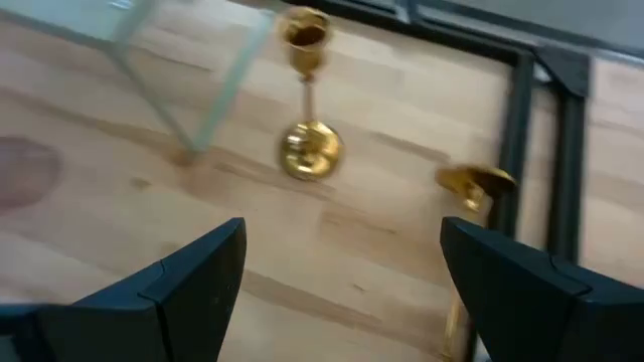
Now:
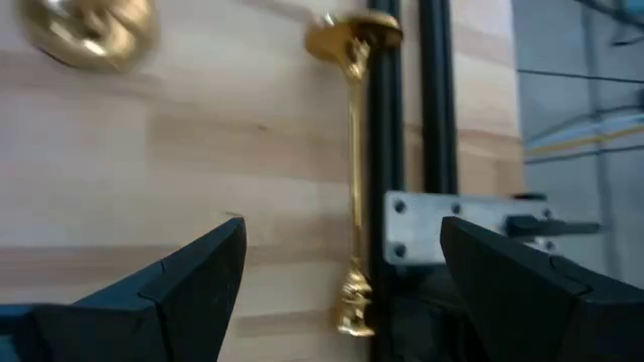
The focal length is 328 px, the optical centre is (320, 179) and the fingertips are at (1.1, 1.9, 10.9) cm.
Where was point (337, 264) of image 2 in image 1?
[431, 356]
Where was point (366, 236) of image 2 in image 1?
[461, 343]
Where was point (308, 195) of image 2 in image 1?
[418, 291]
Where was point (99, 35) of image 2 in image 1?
[309, 164]
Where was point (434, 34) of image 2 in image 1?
[563, 177]
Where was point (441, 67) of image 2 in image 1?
[566, 202]
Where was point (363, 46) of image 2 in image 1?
[478, 187]
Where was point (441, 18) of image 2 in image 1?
[570, 166]
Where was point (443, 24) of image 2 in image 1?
[572, 171]
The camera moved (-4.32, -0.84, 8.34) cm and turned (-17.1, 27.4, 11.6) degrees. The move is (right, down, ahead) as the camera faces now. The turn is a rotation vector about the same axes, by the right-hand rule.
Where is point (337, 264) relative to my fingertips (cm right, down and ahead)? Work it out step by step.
Same point in image 1: (431, 356)
Lens distortion: small
Without the rotation = (431, 356) rotated by (17.1, -27.4, -11.6) degrees = (286, 231)
Parallax in x = 286 - 337 = -51 px
Pixels from centre = 286 - 320 = -34 px
Depth = (focal length × move right - pixels from centre × move ahead) / parallax = (328 × (-4.32) - (-34) × 8.34) / (-51) = (-1416.96 - (-283.56)) / (-51) = -1133.4 / (-51) = 22.2 cm
Right of the camera = (x - centre x) × depth / focal length = (337 - 320) × 22.2 / 328 = 1.2 cm
Down from the camera = (y - centre y) × depth / focal length = (264 - 179) × 22.2 / 328 = 5.8 cm
Offset = (right, down, depth) - fingertips = (1.2, 5.8, 22.2) - (1.1, 1.9, 10.9) = (0.1, 3.9, 11.3) cm
Between the fingers? no
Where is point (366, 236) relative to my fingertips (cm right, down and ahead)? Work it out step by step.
Same point in image 1: (461, 343)
Lens distortion: small
Without the rotation = (461, 343) rotated by (17.1, -27.4, -11.6) degrees = (308, 213)
Parallax in x = 308 - 366 = -58 px
Pixels from centre = 308 - 320 = -12 px
Depth = (focal length × move right - pixels from centre × move ahead) / parallax = (328 × (-4.32) - (-12) × 8.34) / (-58) = (-1416.96 - (-100.08)) / (-58) = -1316.88 / (-58) = 22.7 cm
Right of the camera = (x - centre x) × depth / focal length = (366 - 320) × 22.7 / 328 = 3.2 cm
Down from the camera = (y - centre y) × depth / focal length = (236 - 179) × 22.7 / 328 = 3.9 cm
Offset = (right, down, depth) - fingertips = (3.2, 3.9, 22.7) - (1.1, 1.9, 10.9) = (2.1, 2.0, 11.8) cm
Between the fingers? no
